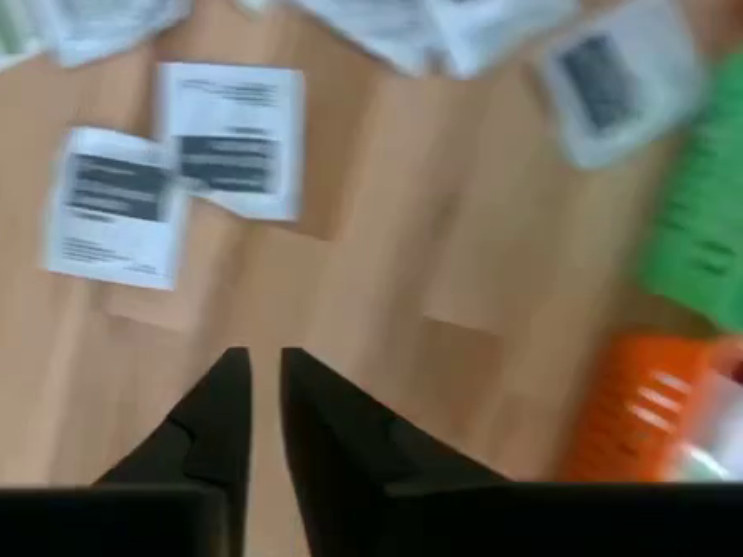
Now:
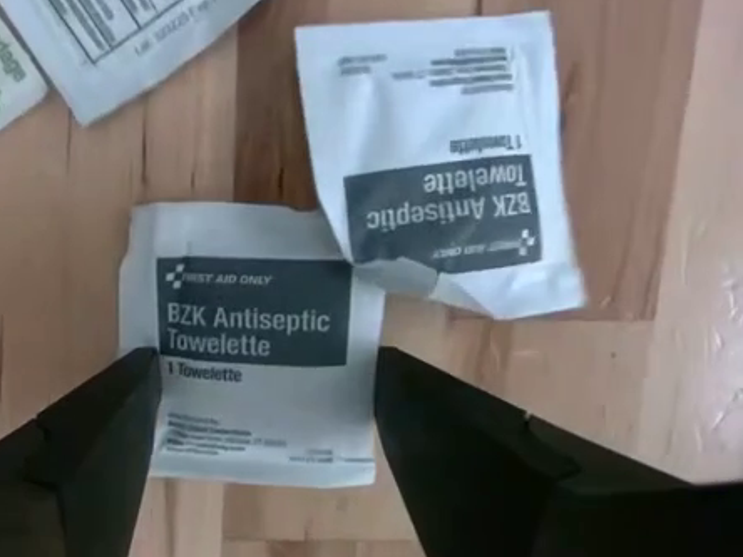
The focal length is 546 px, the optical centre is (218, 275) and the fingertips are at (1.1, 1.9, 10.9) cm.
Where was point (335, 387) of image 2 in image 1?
[160, 234]
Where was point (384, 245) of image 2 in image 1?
[191, 170]
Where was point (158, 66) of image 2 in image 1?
[106, 50]
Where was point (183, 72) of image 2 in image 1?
[118, 57]
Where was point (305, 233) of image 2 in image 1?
[154, 154]
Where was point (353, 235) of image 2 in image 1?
[177, 162]
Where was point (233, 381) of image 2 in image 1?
[105, 223]
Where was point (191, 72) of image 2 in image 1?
[122, 58]
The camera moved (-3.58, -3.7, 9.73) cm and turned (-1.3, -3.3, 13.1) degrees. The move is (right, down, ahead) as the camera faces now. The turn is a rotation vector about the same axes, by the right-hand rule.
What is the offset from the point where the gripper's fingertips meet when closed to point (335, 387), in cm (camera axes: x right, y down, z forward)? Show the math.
Match in image 1: (160, 234)
Lens distortion: small
With the camera's turn undone = (160, 234) rotated by (1.3, 3.3, -13.1) degrees = (182, 232)
Disparity in y = 232 - 387 = -155 px
Pixels from centre = 232 - 275 = -43 px
Depth = (focal length × move down - pixels from centre × move ahead) / disparity = (546 × (-3.7) - (-43) × 9.73) / (-155) = (-2020.2 - (-418.39)) / (-155) = -1601.81 / (-155) = 10.3 cm
Right of the camera = (x - centre x) × depth / focal length = (335 - 218) × 10.3 / 546 = 2.2 cm
Down from the camera = (y - centre y) × depth / focal length = (387 - 275) × 10.3 / 546 = 2.1 cm
From the fingertips = (right, down, depth) - fingertips = (2.2, 2.1, 10.3) - (1.1, 1.9, 10.9) = (1.1, 0.2, -0.6) cm
Between the fingers? yes
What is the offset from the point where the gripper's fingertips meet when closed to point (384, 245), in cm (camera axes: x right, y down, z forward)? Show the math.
Match in image 1: (191, 170)
Lens distortion: small
With the camera's turn undone = (191, 170) rotated by (1.3, 3.3, -13.1) degrees = (198, 163)
Disparity in x = 198 - 384 = -186 px
Pixels from centre = 198 - 218 = -20 px
Depth = (focal length × move right - pixels from centre × move ahead) / disparity = (546 × (-3.58) - (-20) × 9.73) / (-186) = (-1954.68 - (-194.6)) / (-186) = -1760.08 / (-186) = 9.5 cm
Right of the camera = (x - centre x) × depth / focal length = (384 - 218) × 9.5 / 546 = 2.9 cm
Down from the camera = (y - centre y) × depth / focal length = (245 - 275) × 9.5 / 546 = -0.5 cm
From the fingertips = (right, down, depth) - fingertips = (2.9, -0.5, 9.5) - (1.1, 1.9, 10.9) = (1.8, -2.4, -1.4) cm
Between the fingers? no
